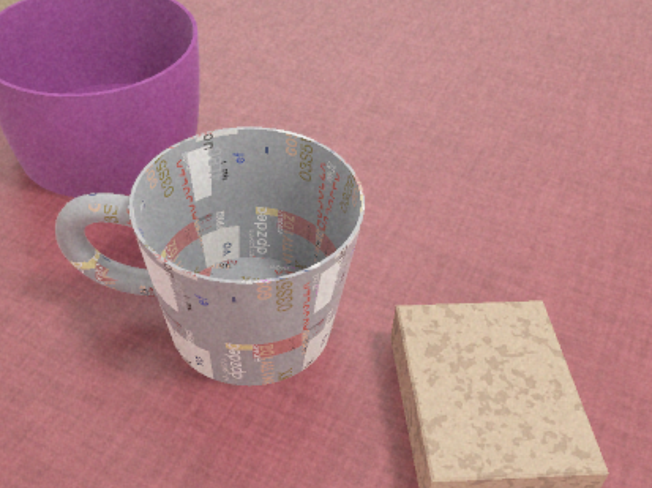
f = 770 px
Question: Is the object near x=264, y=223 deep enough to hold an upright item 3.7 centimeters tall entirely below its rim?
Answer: yep

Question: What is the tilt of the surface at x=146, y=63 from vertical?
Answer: about 7°

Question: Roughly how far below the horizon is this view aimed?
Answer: about 45°

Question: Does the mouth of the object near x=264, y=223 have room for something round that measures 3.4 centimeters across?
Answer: yep

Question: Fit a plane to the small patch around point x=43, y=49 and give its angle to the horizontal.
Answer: about 86°

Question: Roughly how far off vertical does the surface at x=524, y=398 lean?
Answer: about 90°

